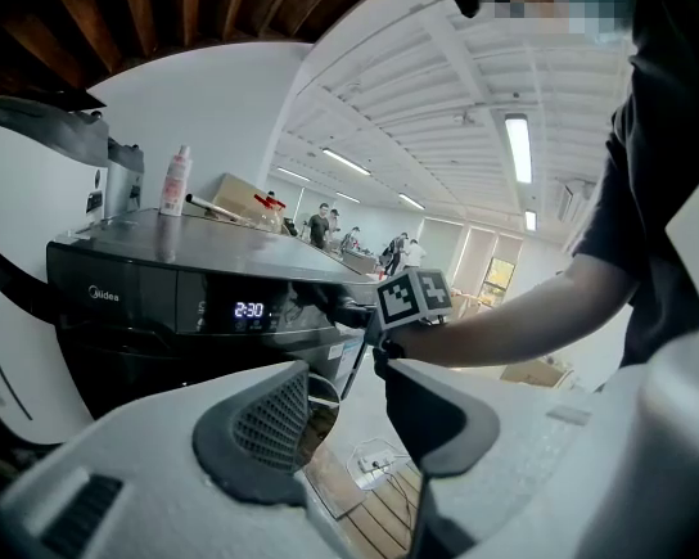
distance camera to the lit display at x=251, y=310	0.27 meters
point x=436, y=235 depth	4.80 meters
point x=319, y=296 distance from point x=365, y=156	4.22 meters
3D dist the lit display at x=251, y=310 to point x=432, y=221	5.41 meters
